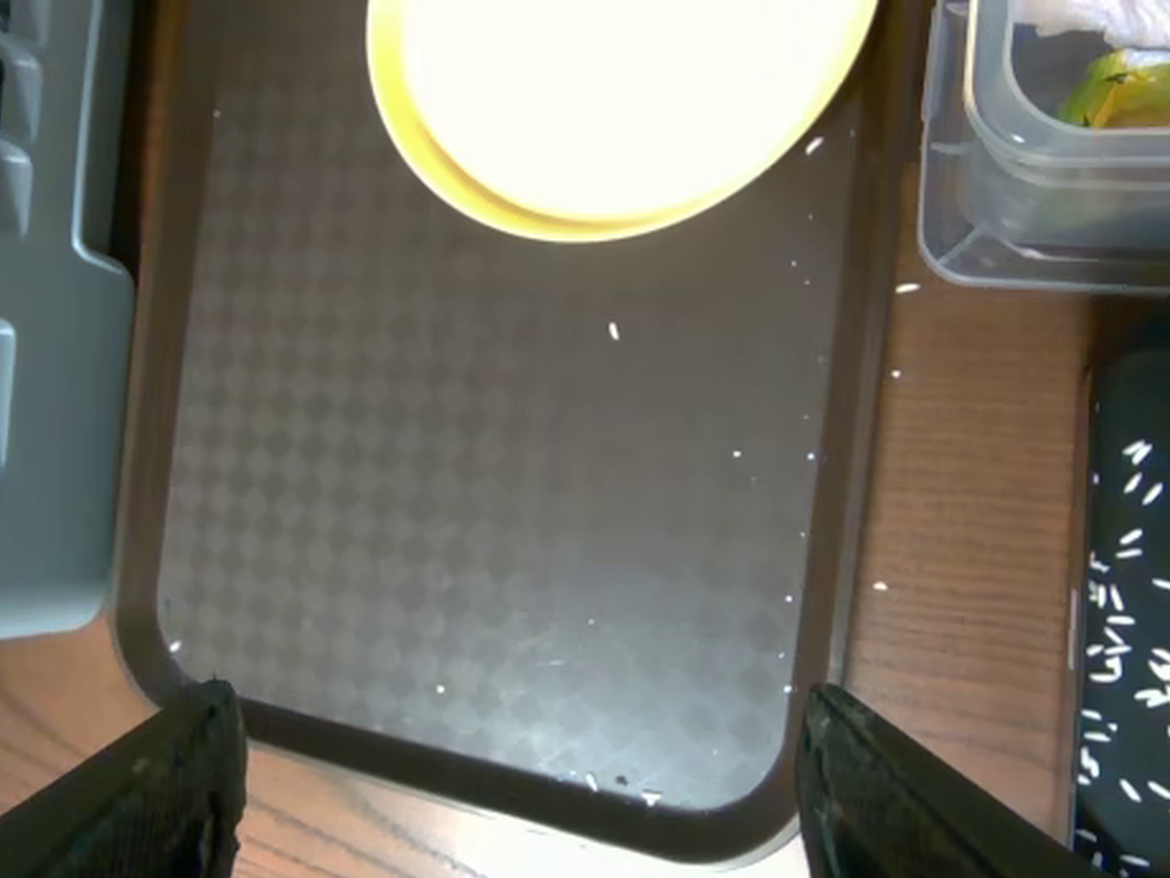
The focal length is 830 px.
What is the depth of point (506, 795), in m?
0.31
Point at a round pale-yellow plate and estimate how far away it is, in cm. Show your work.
Position in the image: (587, 115)
Edges: (384, 120), (813, 120)
Span in the image = 813 - 384 = 429 px
Physical span ≈ 15.7 cm
Distance from the camera = focal length × physical span / span in the image = 830 × 15.7 / 429 = 30.4 cm
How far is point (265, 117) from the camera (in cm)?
36.0
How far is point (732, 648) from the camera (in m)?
0.28
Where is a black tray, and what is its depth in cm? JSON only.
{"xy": [493, 518], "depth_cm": 31.7}
